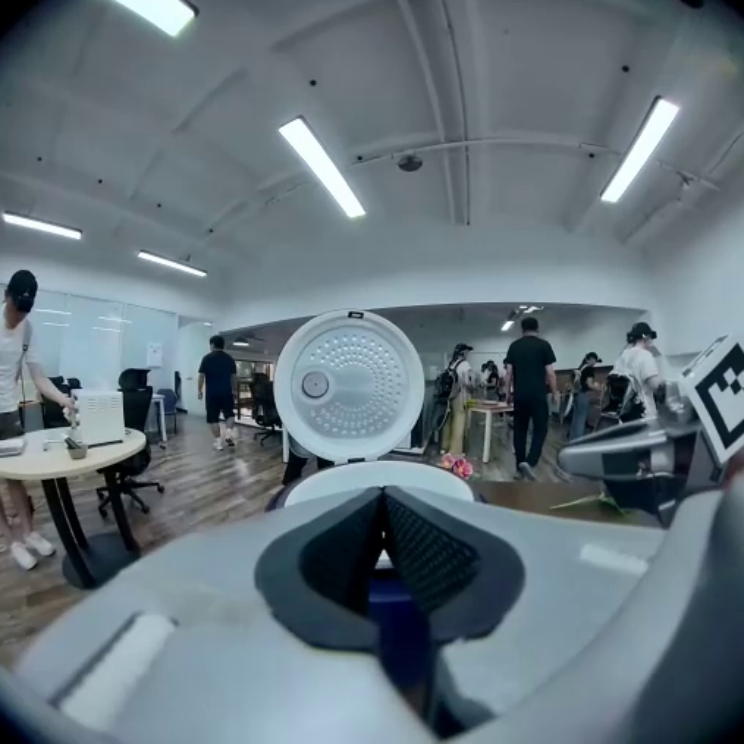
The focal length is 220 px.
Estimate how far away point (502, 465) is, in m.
2.487
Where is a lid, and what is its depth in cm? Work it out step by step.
Location: (348, 385)
Endpoints: (274, 392), (423, 379)
Span in the image = √((423 − 274)² + (392 − 379)²) = 150 px
Real span ≈ 26.6 cm
Depth = focal length × real span ÷ span in the image = 220 × 26.6 ÷ 150 = 39.0 cm
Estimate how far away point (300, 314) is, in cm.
370.4
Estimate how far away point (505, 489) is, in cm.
62.3
